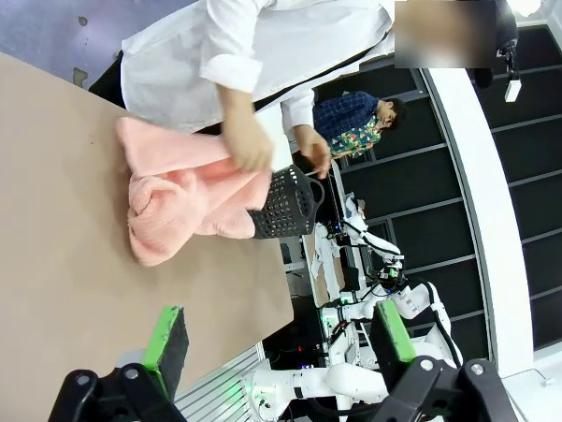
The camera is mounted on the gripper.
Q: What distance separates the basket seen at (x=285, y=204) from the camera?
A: Roughly 101.7 centimetres.
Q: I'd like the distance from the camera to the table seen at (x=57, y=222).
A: 44.3 centimetres.
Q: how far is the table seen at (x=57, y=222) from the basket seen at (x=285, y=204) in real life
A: About 67.7 centimetres apart.
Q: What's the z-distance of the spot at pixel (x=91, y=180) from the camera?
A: Approximately 53.0 centimetres.
